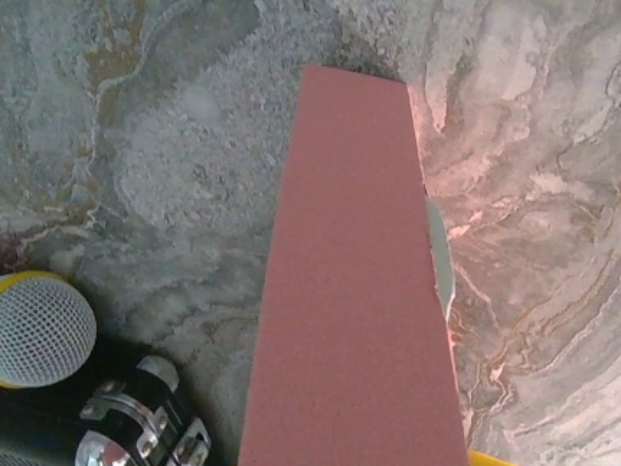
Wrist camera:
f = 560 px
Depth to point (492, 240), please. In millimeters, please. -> 168 millimeters
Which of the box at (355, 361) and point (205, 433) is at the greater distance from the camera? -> Point (205, 433)
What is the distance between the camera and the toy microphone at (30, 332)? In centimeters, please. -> 23.9 centimeters
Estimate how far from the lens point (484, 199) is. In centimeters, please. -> 16.1 centimeters
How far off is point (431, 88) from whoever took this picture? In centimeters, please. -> 14.7 centimeters
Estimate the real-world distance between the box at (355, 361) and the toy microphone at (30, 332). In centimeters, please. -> 20.3 centimeters
